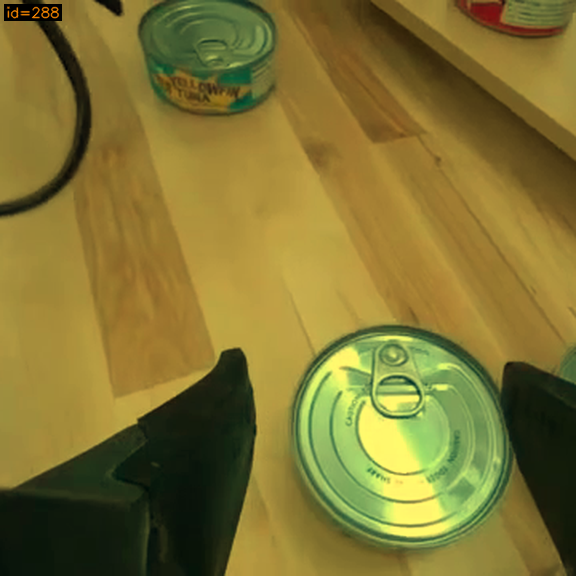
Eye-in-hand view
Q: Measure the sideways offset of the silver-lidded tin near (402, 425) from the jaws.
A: Right 0.5 in
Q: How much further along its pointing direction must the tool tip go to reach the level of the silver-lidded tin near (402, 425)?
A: 2.8 in
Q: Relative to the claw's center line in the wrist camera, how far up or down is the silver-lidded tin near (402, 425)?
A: Down 2.4 in
